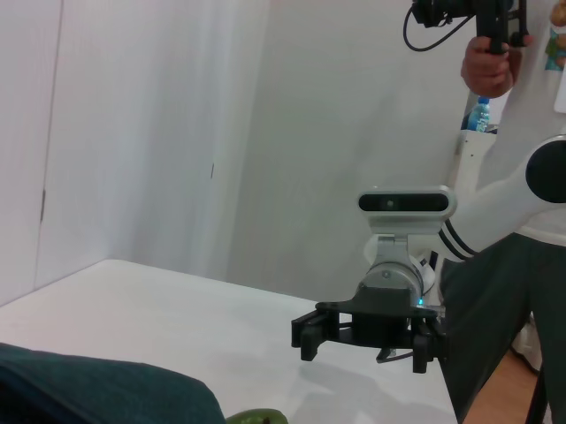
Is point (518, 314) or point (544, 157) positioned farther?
point (518, 314)

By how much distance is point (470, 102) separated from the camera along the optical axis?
5.893 feet

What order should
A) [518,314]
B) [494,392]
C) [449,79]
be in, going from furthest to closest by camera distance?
[494,392], [449,79], [518,314]

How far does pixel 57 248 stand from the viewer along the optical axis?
78.8cm

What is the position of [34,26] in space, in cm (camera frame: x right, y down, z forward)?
(-28.6, -22.2, 64.0)

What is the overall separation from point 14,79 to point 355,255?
54.00 inches

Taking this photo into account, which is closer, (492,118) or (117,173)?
(117,173)

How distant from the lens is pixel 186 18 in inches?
42.90

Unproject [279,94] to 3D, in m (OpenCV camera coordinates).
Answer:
(0.008, -0.394, 1.770)

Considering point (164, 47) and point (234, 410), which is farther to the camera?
point (164, 47)

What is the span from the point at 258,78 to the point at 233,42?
344 mm

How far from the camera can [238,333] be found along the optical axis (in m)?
0.755

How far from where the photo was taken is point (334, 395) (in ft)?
2.071

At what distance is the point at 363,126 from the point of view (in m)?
1.786

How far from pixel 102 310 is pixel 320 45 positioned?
1.275 meters

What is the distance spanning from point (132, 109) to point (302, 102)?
0.926 meters

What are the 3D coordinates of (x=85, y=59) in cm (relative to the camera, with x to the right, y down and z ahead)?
(-26.9, -21.8, 76.1)

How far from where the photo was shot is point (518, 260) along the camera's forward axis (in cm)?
107.0

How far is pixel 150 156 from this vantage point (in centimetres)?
105.0

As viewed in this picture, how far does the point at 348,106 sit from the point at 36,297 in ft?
4.160

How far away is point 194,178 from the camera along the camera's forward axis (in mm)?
1333

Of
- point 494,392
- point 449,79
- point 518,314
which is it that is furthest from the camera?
point 494,392

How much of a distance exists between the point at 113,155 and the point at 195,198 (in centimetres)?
48.8
